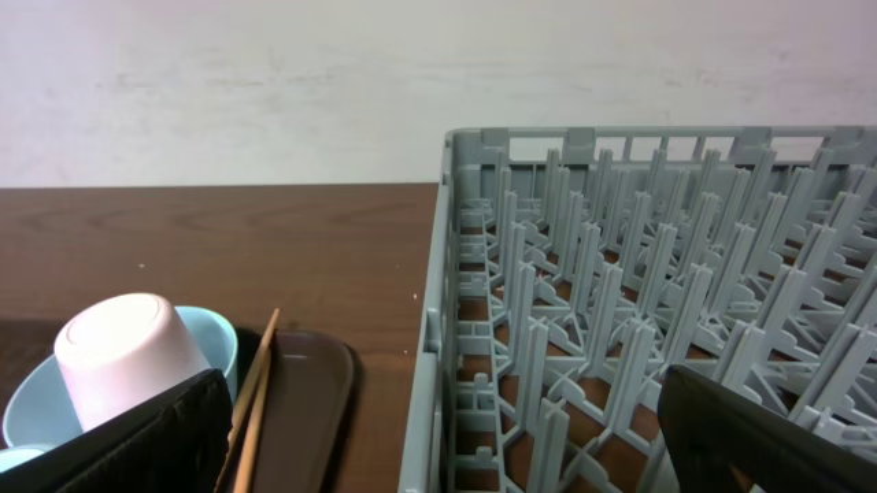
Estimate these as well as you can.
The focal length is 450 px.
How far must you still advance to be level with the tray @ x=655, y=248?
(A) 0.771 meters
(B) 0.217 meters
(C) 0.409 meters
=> (B)
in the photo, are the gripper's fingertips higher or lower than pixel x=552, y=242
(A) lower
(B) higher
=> (A)
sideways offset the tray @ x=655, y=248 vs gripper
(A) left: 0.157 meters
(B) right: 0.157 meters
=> (B)
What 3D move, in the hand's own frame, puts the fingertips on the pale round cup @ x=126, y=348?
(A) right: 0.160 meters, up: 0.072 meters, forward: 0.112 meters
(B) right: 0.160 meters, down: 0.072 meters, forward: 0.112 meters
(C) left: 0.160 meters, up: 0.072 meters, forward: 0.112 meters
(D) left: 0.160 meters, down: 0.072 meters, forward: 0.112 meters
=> (D)
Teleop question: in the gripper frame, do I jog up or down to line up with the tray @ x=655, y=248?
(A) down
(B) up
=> (A)
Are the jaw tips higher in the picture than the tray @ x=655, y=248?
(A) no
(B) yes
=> (A)
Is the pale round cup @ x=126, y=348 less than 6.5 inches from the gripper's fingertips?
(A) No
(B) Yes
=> (A)
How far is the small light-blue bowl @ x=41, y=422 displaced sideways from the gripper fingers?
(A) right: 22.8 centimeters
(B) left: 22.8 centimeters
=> (B)
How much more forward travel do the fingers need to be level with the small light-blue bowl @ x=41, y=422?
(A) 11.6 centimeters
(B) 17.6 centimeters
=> (A)
